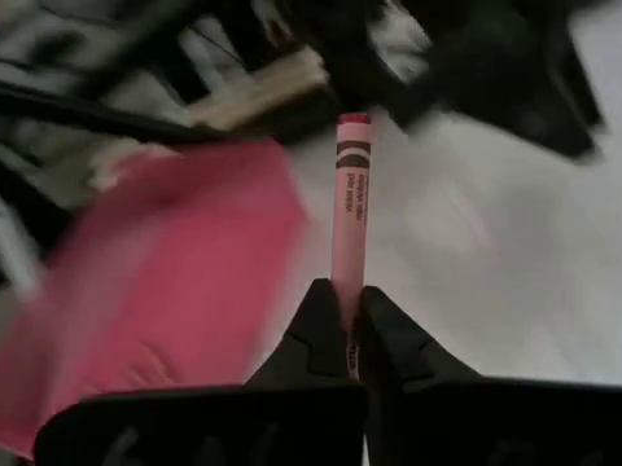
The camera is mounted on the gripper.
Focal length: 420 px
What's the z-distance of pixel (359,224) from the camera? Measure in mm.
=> Maybe 101 mm.
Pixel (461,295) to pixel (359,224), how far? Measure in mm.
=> About 225 mm apart.
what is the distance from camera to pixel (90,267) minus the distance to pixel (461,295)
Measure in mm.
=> Pixel (90,267) is farther by 89 mm.
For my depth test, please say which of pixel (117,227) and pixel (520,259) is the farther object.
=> The farther one is pixel (117,227).
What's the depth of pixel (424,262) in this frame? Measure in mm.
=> Its depth is about 326 mm.
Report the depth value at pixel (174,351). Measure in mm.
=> I'd estimate 336 mm.
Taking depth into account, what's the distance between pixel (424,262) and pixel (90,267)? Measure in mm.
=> My estimate is 301 mm.
